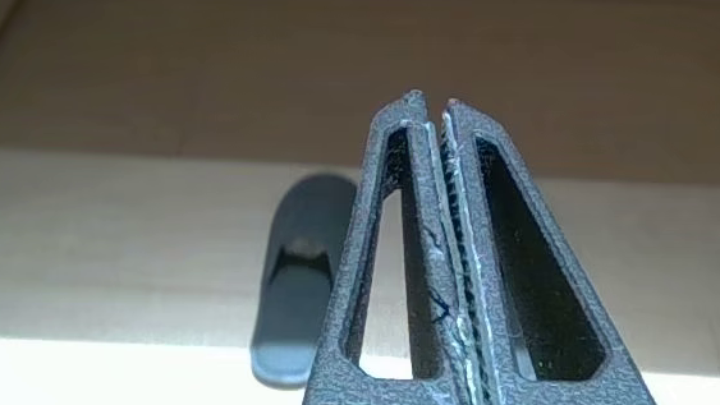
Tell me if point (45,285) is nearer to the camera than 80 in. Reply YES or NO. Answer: YES.
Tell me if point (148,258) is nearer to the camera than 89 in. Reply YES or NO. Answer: YES.
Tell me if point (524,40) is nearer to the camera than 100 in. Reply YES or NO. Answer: YES.
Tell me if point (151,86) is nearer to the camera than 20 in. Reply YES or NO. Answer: NO.
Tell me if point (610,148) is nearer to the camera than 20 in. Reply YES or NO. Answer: NO.
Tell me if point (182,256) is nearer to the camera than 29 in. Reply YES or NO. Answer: NO.
